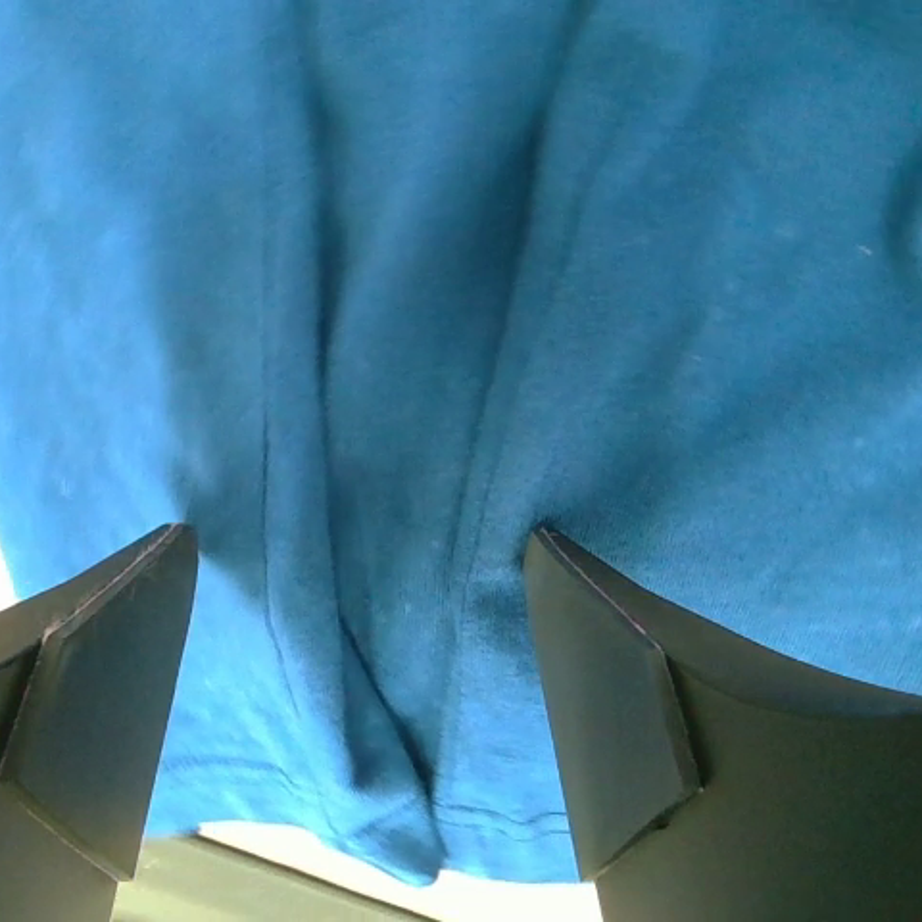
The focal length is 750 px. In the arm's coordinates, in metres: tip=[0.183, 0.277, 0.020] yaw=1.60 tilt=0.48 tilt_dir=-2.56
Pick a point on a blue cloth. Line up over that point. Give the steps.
Blue cloth: pixel (381, 287)
Going straight down, the gripper lands at: (357, 547)
Gap right in the image ≈ 0.004 m
Gap up in the image ≈ 0.052 m
Image right, in the arm's axes = (cos(yaw), sin(yaw)) = (cos(1.60), sin(1.60)) = (-0.029, 1.000)
Image up, in the arm's axes = (-sin(yaw), cos(yaw)) = (-1.000, -0.029)
Move = gap right * image right + gap up * image up = 0.004 * (-0.029, 1.000) + 0.052 * (-1.000, -0.029) = (-0.052, 0.002) m
New position = tip + move = (0.183, 0.277) + (-0.052, 0.002) = (0.131, 0.279) m
Length of the move = sqrt((-0.052)^2 + 0.002^2) = 0.052 m
Lined up before moving (within 0.02 m)? 0.052 >= 0.02, so no
